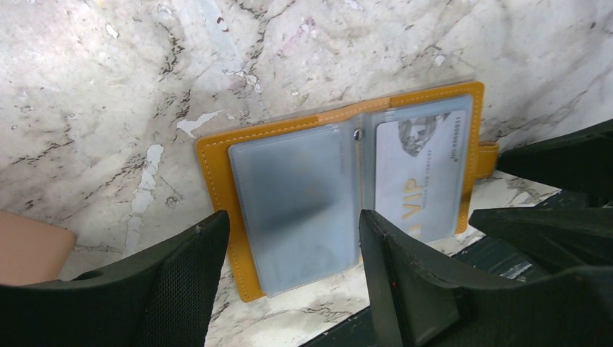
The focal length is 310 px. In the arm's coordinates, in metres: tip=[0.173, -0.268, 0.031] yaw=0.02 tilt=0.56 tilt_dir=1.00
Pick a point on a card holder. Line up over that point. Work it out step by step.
Card holder: pixel (288, 169)
Where the gripper would land: (287, 205)
Gap right in the picture ≈ 0.000 m
Gap up in the picture ≈ 0.020 m
Picture right, in the arm's axes = (cos(yaw), sin(yaw)) = (cos(0.02), sin(0.02)) = (1.000, 0.020)
Picture up, in the arm's axes = (-sin(yaw), cos(yaw)) = (-0.020, 1.000)
Move = gap right × picture right + gap up × picture up = 0.000 × (1.000, 0.020) + 0.020 × (-0.020, 1.000) = (0.000, 0.020) m
New position = tip + move = (0.173, -0.268) + (0.000, 0.020) = (0.173, -0.248) m
Distance to move = √(0.000² + 0.020²) = 0.02000 m
Lined up already (within 0.02 m)? 0.02000 ≥ 0.02, so no
